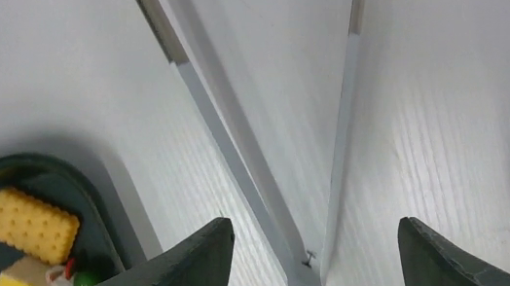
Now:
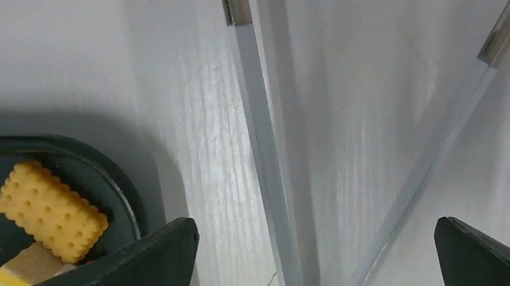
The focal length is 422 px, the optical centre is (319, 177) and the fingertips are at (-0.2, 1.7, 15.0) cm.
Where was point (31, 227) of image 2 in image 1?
[19, 242]
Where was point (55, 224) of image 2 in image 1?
[37, 232]
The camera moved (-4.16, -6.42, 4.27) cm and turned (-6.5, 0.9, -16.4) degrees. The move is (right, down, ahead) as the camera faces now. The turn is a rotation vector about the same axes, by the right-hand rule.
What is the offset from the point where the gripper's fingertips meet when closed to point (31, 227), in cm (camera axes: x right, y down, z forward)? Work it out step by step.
Match in image 1: (19, 242)
Lens distortion: small
Corrected for the turn = (19, 242) rotated by (6.5, -0.9, 16.4) degrees = (9, 106)
Shift in y = 106 - 227 = -121 px
Pixels from centre = 106 - 177 = -71 px
Depth = (focal length * move down - pixels from centre * move ahead) / shift = (422 * (-6.42) - (-71) * 4.27) / (-121) = (-2709.24 - (-303.17)) / (-121) = -2406.07 / (-121) = 19.9 cm
Right of the camera = (x - centre x) * depth / focal length = (31 - 319) * 19.9 / 422 = -13.6 cm
Down from the camera = (y - centre y) * depth / focal length = (227 - 177) * 19.9 / 422 = 2.4 cm
From the fingertips = (right, down, depth) - fingertips = (-13.6, 2.4, 19.9) - (-0.2, 1.7, 15.0) = (-13.4, 0.7, 4.9) cm
Between the fingers? no
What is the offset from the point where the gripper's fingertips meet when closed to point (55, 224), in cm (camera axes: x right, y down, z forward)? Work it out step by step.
Match in image 1: (37, 232)
Lens distortion: small
Corrected for the turn = (37, 232) rotated by (6.5, -0.9, 16.4) degrees = (29, 101)
Shift in y = 101 - 224 = -123 px
Pixels from centre = 101 - 177 = -76 px
Depth = (focal length * move down - pixels from centre * move ahead) / shift = (422 * (-6.42) - (-76) * 4.27) / (-123) = (-2709.24 - (-324.52)) / (-123) = -2384.72 / (-123) = 19.4 cm
Right of the camera = (x - centre x) * depth / focal length = (55 - 319) * 19.4 / 422 = -12.1 cm
Down from the camera = (y - centre y) * depth / focal length = (224 - 177) * 19.4 / 422 = 2.2 cm
From the fingertips = (right, down, depth) - fingertips = (-12.1, 2.2, 19.4) - (-0.2, 1.7, 15.0) = (-11.9, 0.5, 4.4) cm
Between the fingers? no
